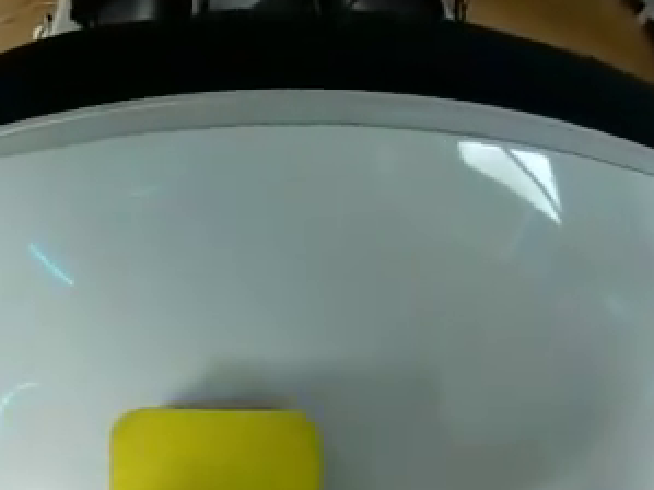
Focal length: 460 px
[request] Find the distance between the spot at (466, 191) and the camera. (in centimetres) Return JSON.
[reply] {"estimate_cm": 15.5}
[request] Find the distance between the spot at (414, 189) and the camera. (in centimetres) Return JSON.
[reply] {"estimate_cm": 15.2}
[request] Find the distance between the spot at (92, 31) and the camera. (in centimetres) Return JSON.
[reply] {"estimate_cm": 17.2}
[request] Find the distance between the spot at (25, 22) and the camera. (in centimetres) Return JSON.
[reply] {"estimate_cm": 115.0}
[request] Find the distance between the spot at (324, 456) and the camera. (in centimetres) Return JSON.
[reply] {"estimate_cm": 11.8}
